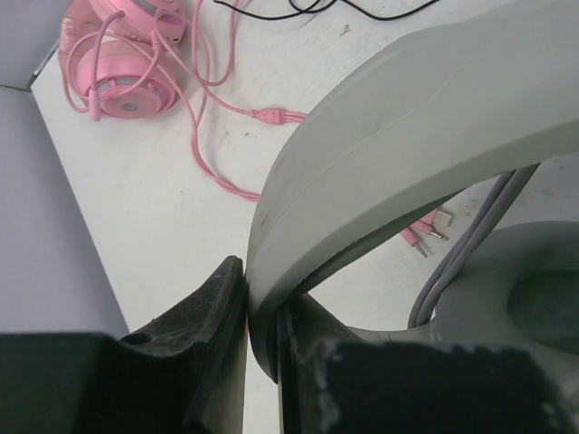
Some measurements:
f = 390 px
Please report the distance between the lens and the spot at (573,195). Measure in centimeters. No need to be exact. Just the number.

29

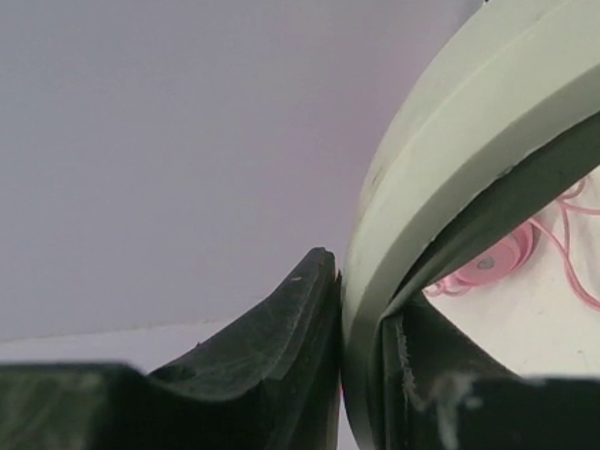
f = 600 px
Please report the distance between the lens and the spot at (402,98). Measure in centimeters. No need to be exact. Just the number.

68

